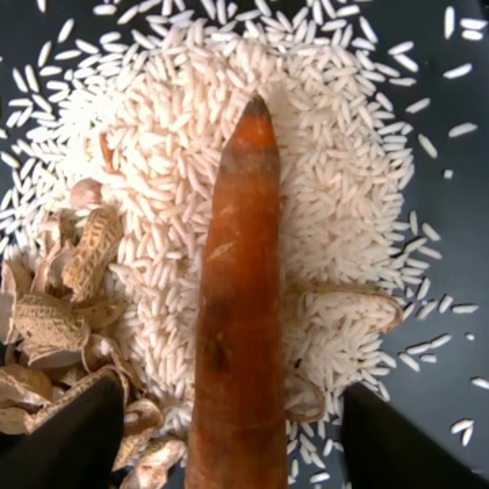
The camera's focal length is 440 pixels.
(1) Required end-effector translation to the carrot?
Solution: Right by 0.002 m, down by 0.008 m, back by 0.001 m.
